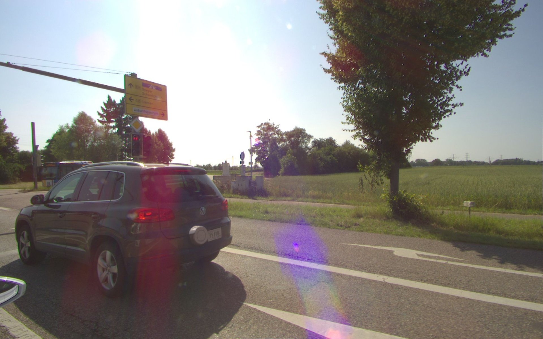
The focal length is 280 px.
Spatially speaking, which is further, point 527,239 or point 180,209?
point 527,239

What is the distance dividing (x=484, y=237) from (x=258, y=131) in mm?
65897

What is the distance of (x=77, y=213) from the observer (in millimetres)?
3836

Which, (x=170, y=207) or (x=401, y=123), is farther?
(x=401, y=123)

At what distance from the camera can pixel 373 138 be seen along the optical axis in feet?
30.1

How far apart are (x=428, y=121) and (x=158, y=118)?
1375 centimetres

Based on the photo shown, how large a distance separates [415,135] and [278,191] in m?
10.2

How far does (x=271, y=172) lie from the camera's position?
70180 millimetres

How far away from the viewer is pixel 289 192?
61.0ft

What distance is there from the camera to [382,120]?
836cm

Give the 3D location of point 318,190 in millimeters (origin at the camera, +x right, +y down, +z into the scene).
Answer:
(2953, 969, 17680)

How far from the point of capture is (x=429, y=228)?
7.85 metres

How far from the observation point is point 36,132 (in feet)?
89.4

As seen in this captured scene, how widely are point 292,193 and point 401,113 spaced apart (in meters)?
10.4

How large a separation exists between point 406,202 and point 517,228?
2.81 metres

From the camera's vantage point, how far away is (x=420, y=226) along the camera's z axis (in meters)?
8.18

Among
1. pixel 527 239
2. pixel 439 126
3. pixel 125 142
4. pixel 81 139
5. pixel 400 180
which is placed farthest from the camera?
pixel 125 142

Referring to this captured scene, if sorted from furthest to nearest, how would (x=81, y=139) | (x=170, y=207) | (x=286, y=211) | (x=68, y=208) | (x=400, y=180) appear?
(x=81, y=139) > (x=286, y=211) > (x=400, y=180) > (x=68, y=208) > (x=170, y=207)

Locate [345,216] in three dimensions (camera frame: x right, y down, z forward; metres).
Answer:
(2.59, 1.41, 9.77)

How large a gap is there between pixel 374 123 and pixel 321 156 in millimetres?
46722

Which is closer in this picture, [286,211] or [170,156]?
[286,211]

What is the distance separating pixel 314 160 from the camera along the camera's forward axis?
49.3 metres

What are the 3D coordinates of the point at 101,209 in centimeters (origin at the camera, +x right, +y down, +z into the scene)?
(-222, 44, 362)
